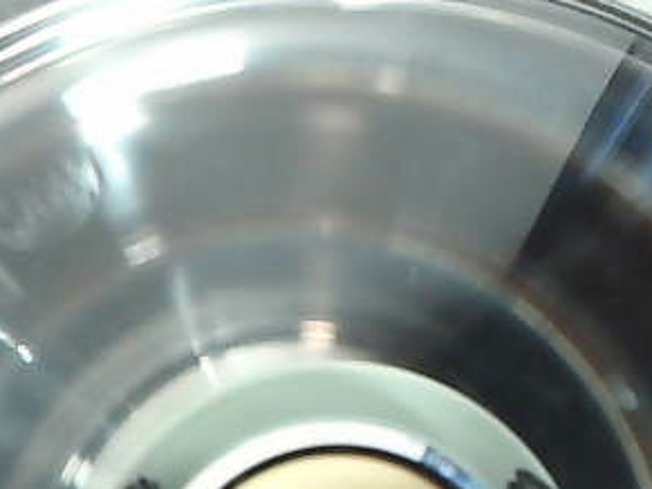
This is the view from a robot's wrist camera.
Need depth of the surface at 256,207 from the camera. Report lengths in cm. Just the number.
22.5
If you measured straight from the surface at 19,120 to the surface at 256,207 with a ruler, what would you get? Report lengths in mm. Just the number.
52
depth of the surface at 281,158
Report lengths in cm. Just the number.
21.9
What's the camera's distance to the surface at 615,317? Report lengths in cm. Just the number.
21.3
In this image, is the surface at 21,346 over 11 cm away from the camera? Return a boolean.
True
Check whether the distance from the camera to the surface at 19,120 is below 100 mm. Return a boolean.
False
